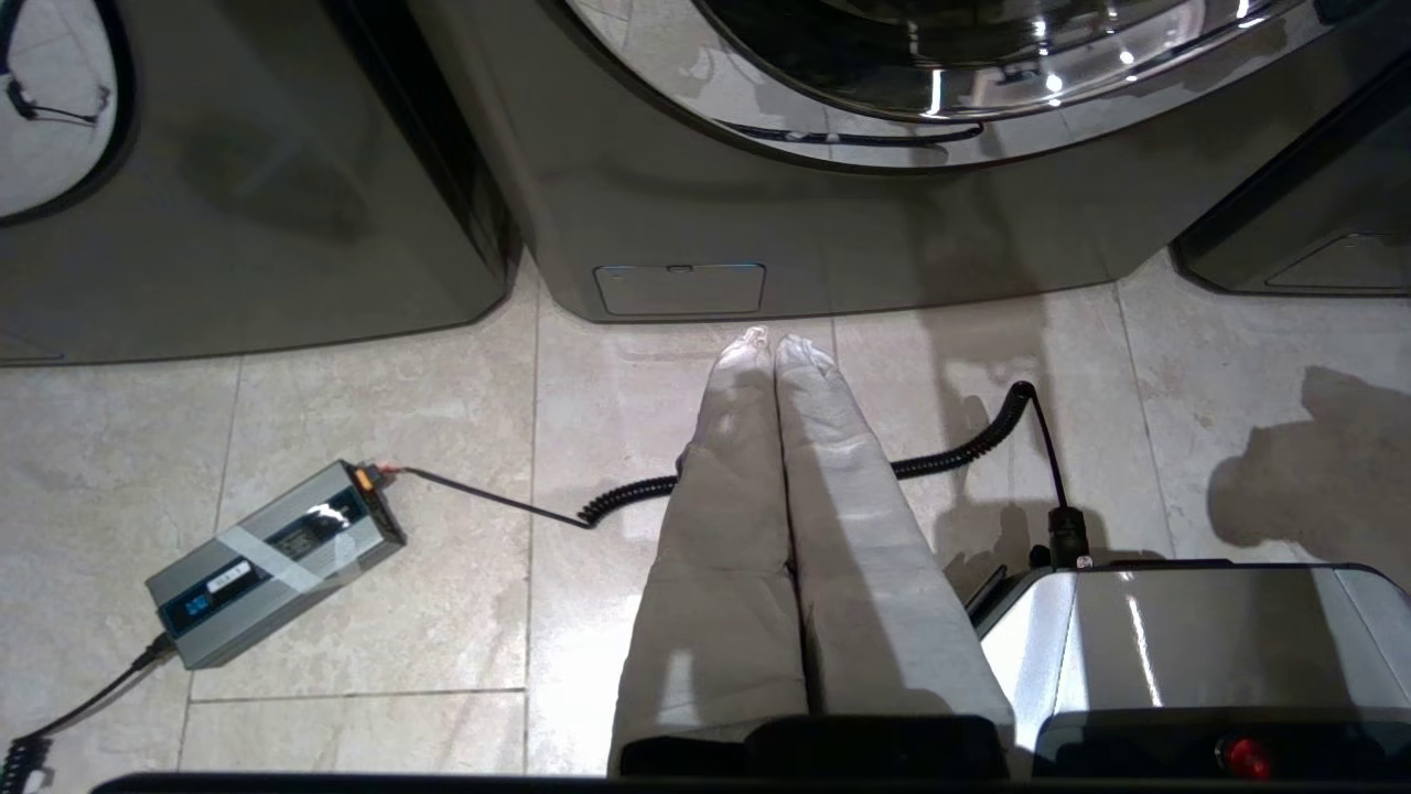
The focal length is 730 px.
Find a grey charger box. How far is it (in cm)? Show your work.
Location: (271, 566)
Opposite edges: (248, 516), (306, 608)
Size in pixels = sqrt((306 - 248)^2 + (608 - 516)^2) = 109 px
Real size ≈ 10.6 cm
Depth = focal length * real size / size in pixels = 730 * 10.6 / 109 = 71.0 cm
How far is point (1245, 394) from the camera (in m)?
0.782
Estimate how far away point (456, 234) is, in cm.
66.1
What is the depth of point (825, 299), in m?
0.749
